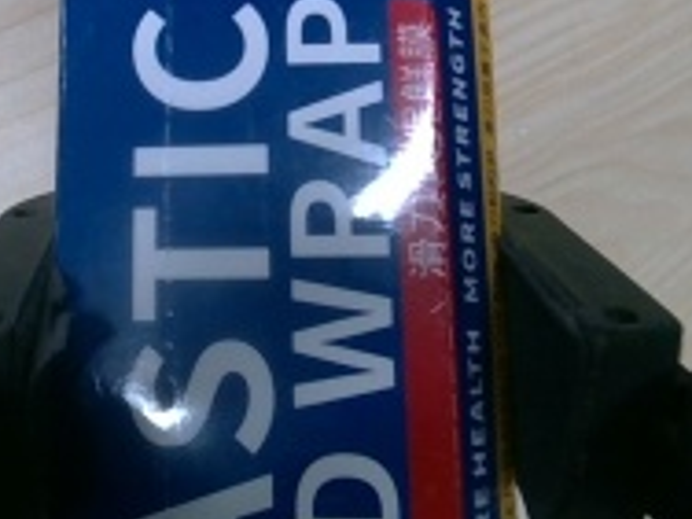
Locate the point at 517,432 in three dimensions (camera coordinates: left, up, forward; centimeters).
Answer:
(-1.7, -1.8, 8.9)

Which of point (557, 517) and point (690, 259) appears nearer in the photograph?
point (557, 517)

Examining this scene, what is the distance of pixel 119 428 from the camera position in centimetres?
7.9

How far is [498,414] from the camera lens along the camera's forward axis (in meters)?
0.086

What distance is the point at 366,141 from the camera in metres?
0.085

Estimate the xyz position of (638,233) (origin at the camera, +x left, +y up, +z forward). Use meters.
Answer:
(-0.086, 0.008, 0.260)

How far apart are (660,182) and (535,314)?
0.648 ft

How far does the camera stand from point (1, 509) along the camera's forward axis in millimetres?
73

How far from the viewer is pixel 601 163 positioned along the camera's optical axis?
0.257 metres

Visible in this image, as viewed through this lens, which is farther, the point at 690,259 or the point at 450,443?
the point at 690,259

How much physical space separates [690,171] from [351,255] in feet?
0.697

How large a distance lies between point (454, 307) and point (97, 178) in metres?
0.039

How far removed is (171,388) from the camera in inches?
3.13

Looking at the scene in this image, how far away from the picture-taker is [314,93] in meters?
0.085

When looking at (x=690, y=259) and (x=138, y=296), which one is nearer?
(x=138, y=296)

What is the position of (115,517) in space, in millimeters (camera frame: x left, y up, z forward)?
(23, -25, 78)

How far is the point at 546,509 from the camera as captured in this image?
0.084 meters

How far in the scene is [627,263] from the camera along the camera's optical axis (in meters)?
0.259

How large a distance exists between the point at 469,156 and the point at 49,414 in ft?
0.165

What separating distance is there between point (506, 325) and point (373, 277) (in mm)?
16
